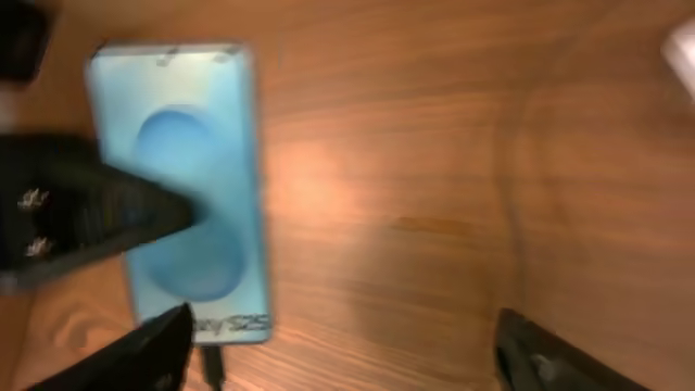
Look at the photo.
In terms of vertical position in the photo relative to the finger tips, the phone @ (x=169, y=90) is further up.
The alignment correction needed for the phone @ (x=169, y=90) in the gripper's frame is 3.0 inches left and 1.9 inches up.
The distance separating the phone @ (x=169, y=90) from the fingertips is 4.8 inches.
